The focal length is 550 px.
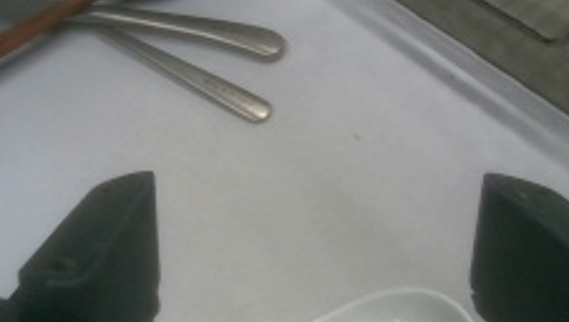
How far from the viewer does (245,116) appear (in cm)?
26.0

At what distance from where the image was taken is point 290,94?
0.267 m

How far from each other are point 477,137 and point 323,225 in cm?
8.0

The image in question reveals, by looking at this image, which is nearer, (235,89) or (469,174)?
(469,174)

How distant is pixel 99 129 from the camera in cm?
26.6

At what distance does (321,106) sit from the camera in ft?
0.857

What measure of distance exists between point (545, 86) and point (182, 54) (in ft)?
0.573

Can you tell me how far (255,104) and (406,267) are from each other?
0.341 feet

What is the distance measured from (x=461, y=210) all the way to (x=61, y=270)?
18.8 centimetres

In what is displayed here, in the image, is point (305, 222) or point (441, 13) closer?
point (305, 222)

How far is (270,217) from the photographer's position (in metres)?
0.233

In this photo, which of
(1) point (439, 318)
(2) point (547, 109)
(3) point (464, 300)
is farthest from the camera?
(2) point (547, 109)

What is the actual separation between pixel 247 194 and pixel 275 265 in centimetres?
3.5

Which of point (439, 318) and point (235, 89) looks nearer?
point (439, 318)

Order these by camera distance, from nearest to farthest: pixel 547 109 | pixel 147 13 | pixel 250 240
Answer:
pixel 250 240, pixel 547 109, pixel 147 13

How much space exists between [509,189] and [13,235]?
21.8 cm

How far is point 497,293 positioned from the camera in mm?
94

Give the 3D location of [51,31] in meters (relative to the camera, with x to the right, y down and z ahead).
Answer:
(-0.131, -0.073, 0.304)

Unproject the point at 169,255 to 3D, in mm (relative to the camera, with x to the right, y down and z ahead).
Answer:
(-48, 40, 228)

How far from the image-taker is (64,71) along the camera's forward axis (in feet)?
0.945

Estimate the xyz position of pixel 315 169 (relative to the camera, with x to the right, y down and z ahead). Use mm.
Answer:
(14, 4, 243)

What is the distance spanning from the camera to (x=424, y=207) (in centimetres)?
22.9

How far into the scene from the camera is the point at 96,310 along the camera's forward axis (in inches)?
2.69
